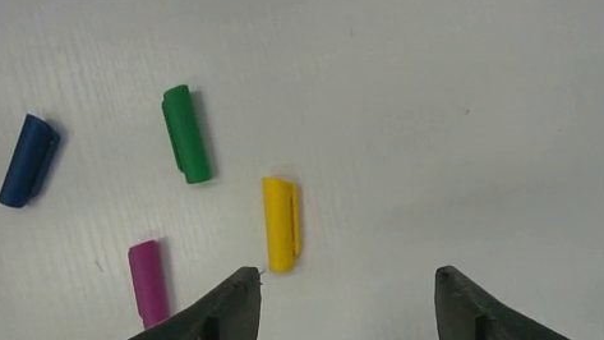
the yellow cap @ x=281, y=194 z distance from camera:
217 millimeters
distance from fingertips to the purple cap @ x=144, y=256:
115 millimeters
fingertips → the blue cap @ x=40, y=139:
162 millimeters
